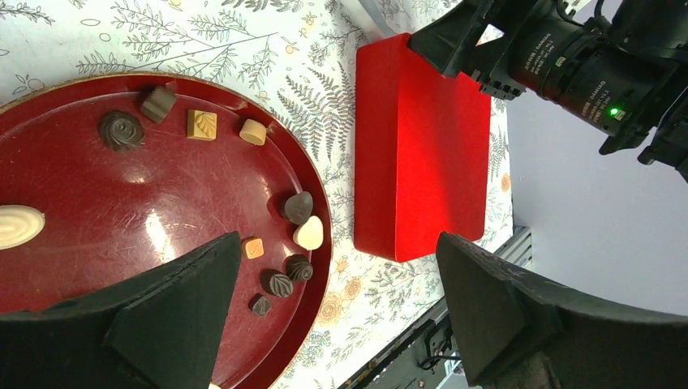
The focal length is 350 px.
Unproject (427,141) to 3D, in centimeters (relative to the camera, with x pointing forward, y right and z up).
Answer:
(40.0, 9.4, 6.5)

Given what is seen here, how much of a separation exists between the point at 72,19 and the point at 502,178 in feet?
2.200

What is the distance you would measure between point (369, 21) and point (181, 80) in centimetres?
23.8

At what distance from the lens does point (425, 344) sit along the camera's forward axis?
55.1 centimetres

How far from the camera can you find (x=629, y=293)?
702 mm

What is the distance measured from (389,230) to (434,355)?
0.293 meters

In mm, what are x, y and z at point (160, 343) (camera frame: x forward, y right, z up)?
(83, -45, -35)

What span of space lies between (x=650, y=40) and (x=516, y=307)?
9.32 inches

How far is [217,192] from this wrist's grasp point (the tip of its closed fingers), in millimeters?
196

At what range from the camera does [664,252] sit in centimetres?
63.5

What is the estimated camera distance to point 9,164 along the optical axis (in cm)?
21.9

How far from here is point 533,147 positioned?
731mm

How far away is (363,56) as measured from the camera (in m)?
0.395

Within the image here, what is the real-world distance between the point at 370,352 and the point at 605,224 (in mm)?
553

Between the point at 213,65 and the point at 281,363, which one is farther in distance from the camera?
the point at 281,363

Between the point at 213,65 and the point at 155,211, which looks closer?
the point at 155,211

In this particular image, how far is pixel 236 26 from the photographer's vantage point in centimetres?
30.9

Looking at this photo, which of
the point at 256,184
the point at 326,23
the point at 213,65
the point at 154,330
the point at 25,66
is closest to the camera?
the point at 154,330

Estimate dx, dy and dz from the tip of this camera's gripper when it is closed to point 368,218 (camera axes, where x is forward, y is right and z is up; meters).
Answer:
(0.258, 0.029, -0.005)

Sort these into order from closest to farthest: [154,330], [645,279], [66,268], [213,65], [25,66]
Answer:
[154,330], [25,66], [66,268], [213,65], [645,279]

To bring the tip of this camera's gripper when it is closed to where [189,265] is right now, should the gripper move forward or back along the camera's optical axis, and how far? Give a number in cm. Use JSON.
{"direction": "back", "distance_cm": 4.8}

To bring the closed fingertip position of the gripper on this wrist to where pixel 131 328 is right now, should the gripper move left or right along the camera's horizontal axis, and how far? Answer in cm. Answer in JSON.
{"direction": "left", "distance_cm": 4.2}

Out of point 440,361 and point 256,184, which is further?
point 440,361

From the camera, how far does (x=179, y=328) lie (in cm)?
9.3

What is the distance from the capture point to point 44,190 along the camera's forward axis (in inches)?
9.12

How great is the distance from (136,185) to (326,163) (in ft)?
0.620

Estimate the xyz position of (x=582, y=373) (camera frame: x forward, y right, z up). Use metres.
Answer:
(0.061, 0.042, -0.031)
